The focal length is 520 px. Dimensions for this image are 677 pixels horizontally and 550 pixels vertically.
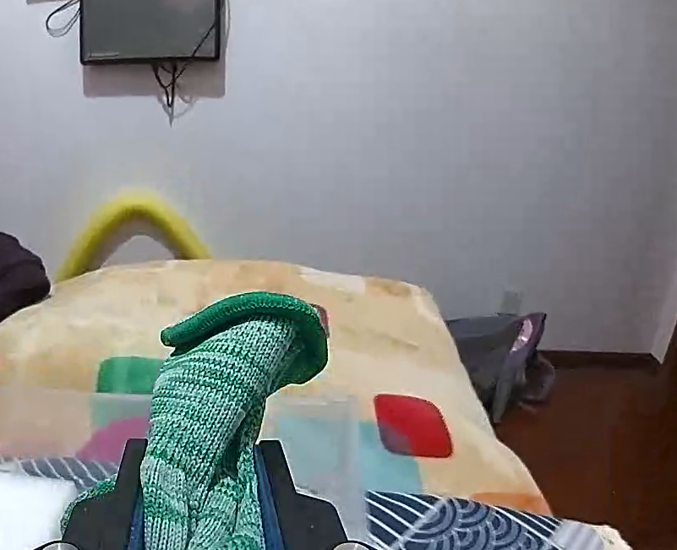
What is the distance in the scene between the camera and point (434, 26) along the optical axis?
1.45m

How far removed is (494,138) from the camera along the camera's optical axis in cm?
160.4

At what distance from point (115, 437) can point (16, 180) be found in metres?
1.45

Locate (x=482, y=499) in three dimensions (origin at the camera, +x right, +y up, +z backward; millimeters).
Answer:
(162, -225, -501)

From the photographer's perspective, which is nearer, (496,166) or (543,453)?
(543,453)

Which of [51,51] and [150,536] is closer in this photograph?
[150,536]

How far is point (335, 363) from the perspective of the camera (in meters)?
0.68

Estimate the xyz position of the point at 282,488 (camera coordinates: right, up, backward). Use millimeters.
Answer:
(-10, -42, -96)

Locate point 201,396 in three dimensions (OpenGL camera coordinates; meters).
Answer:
(-0.029, -0.026, -0.107)

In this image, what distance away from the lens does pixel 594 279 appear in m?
1.86

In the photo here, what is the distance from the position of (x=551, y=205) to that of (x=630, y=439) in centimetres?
84.8

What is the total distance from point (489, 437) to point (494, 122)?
4.025 feet

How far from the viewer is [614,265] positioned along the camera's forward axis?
6.099 feet

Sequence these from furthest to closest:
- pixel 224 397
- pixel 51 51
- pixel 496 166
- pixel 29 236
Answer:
pixel 496 166 > pixel 29 236 > pixel 51 51 > pixel 224 397

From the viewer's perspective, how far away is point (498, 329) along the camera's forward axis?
5.349 feet

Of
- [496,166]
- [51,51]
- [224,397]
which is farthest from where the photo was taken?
[496,166]

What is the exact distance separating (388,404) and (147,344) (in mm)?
304

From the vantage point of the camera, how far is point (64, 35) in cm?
126.7

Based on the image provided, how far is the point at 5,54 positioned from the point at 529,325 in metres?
1.81

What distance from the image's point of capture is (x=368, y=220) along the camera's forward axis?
5.363ft

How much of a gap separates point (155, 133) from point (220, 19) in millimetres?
393

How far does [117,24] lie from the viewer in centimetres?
123.0

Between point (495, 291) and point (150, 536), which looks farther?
point (495, 291)
